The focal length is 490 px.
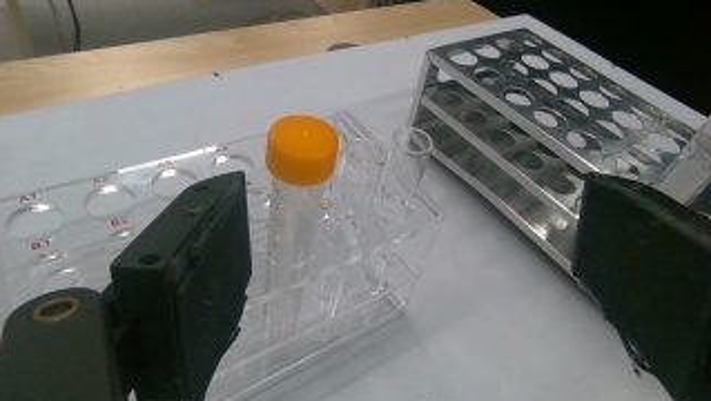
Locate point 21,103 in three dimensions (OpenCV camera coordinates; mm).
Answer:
(-240, -70, 348)

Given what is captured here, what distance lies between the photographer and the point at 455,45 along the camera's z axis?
314 millimetres

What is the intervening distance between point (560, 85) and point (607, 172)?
0.081 meters

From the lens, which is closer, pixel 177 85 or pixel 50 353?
pixel 50 353

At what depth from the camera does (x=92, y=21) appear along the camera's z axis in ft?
5.776

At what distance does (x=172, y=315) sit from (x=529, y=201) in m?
0.260

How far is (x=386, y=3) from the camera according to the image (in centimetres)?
185.9

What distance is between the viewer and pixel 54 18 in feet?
5.566

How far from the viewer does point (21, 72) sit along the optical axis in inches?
14.70

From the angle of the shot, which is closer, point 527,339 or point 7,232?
point 7,232

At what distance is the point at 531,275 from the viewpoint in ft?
0.922

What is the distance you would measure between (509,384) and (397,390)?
0.055m

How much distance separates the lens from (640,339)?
0.079 metres

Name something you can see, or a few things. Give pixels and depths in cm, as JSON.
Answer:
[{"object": "shiny perforated metal tube rack", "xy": [562, 110], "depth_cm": 27.4}]

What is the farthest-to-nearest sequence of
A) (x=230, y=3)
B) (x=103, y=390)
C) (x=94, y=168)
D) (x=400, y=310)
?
(x=230, y=3) → (x=94, y=168) → (x=400, y=310) → (x=103, y=390)

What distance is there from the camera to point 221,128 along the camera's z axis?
0.332 meters

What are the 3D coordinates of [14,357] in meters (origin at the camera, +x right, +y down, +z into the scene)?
(-0.038, 0.017, 0.054)

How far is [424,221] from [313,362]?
0.084m
